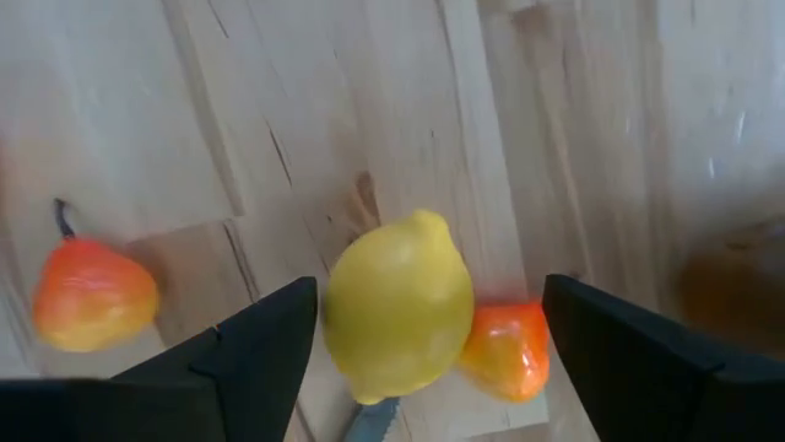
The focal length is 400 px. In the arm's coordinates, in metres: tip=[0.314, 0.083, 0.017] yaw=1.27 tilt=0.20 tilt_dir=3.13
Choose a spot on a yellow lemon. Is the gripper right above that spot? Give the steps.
Yellow lemon: pixel (398, 305)
Spot straight below the gripper: (438, 290)
Gap right in the picture ≈ -0.010 m
Gap up in the picture ≈ -0.002 m
Picture right, in the arm's axes = (cos(yaw), sin(yaw)) = (cos(1.27), sin(1.27)) = (0.296, 0.955)
Picture up, in the arm's axes = (-sin(yaw), cos(yaw)) = (-0.955, 0.296)
Move = gap right * picture right + gap up * picture up = -0.010 * (0.296, 0.955) + (-0.002) * (-0.955, 0.296) = (-0.001, -0.010) m
New position = tip + move = (0.314, 0.083) + (-0.001, -0.010) = (0.313, 0.073) m
Length of the move = sqrt((-0.001)^2 + (-0.010)^2) = 0.010 m
Lined up (within 0.02 m)? 0.010 < 0.02, so yes
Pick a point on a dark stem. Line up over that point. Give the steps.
Dark stem: pixel (61, 221)
Spot straight below the gripper: (438, 290)
Gap right in the picture ≈ -0.129 m
Gap up in the picture ≈ 0.014 m
Picture right, in the arm's axes = (cos(yaw), sin(yaw)) = (cos(1.27), sin(1.27)) = (0.296, 0.955)
Picture up, in the arm's axes = (-sin(yaw), cos(yaw)) = (-0.955, 0.296)
Move = gap right * picture right + gap up * picture up = -0.129 * (0.296, 0.955) + 0.014 * (-0.955, 0.296) = (-0.052, -0.119) m
New position = tip + move = (0.314, 0.083) + (-0.052, -0.119) = (0.262, -0.036) m
Length of the move = sqrt((-0.052)^2 + (-0.119)^2) = 0.130 m
Already lined up (within 0.02 m)? 0.130 >= 0.02, so no
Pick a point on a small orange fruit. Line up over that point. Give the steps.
Small orange fruit: pixel (505, 350)
Spot straight below the gripper: (438, 290)
Gap right in the picture ≈ 0.021 m
Gap up in the picture ≈ -0.022 m
Picture right, in the arm's axes = (cos(yaw), sin(yaw)) = (cos(1.27), sin(1.27)) = (0.296, 0.955)
Picture up, in the arm's axes = (-sin(yaw), cos(yaw)) = (-0.955, 0.296)
Move = gap right * picture right + gap up * picture up = 0.021 * (0.296, 0.955) + (-0.022) * (-0.955, 0.296) = (0.027, 0.014) m
New position = tip + move = (0.314, 0.083) + (0.027, 0.014) = (0.341, 0.097) m
Length of the move = sqrt(0.027^2 + 0.014^2) = 0.030 m
Already lined up (within 0.02 m)? 0.030 >= 0.02, so no
